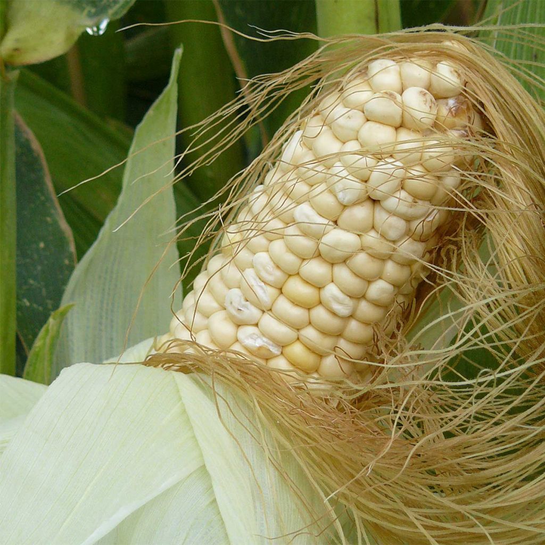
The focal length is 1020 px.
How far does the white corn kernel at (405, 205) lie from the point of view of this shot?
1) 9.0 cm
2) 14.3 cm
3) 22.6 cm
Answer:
3)
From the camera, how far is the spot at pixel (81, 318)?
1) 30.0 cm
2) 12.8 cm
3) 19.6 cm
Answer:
1)
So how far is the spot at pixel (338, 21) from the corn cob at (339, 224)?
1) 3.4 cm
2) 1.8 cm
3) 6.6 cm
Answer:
3)
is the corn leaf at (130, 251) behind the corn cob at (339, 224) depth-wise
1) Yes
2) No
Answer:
1)
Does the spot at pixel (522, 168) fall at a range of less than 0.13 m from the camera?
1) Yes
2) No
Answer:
2)
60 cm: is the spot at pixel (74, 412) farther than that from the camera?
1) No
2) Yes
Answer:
1)
